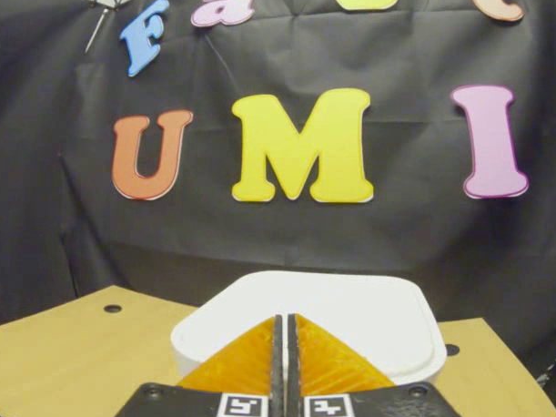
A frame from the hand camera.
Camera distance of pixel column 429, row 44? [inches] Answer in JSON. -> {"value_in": 21.6}
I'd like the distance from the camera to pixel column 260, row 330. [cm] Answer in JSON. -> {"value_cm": 13.7}
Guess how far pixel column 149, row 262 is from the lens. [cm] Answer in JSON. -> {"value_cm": 81.8}
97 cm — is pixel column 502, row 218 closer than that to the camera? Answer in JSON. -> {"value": true}
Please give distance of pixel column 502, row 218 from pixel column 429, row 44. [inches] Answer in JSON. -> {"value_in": 20.6}
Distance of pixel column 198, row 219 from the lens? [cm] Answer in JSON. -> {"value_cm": 75.9}
